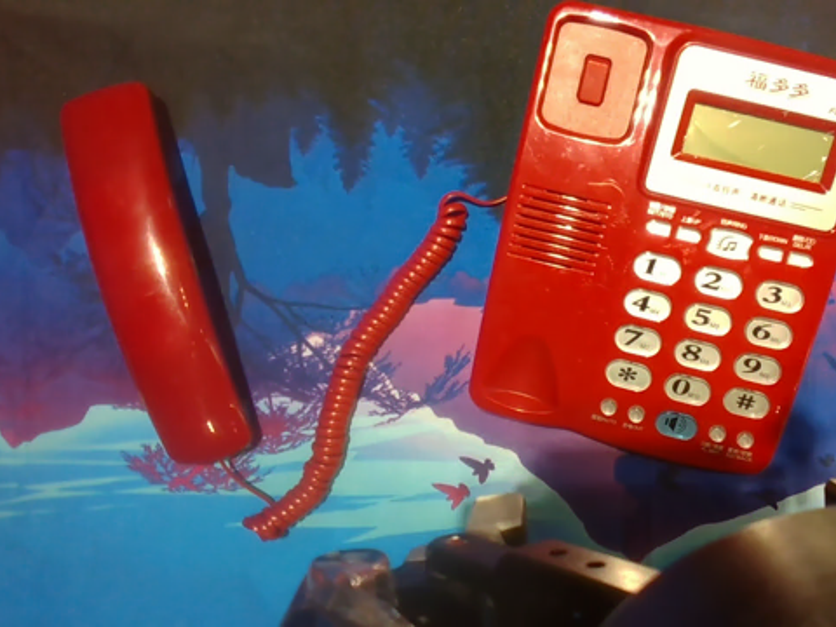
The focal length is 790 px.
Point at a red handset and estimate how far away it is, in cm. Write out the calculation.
Location: (128, 201)
Opposite edges: (97, 90), (210, 462)
Size in pixels = √((210 − 97)² + (462 − 90)²) = 389 px
Real size ≈ 19.5 cm
Depth = focal length × real size / size in pixels = 790 × 19.5 / 389 = 39.6 cm
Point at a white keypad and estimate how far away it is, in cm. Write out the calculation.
Location: (716, 281)
Opposite edges: (695, 277), (741, 288)
Size in pixels = √((741 − 695)² + (288 − 277)²) = 47 px
Real size ≈ 2.3 cm
Depth = focal length × real size / size in pixels = 790 × 2.3 / 47 = 38.7 cm
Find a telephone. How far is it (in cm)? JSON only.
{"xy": [701, 131], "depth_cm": 36.9}
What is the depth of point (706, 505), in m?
0.429
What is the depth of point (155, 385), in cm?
39.6
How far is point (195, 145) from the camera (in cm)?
42.5
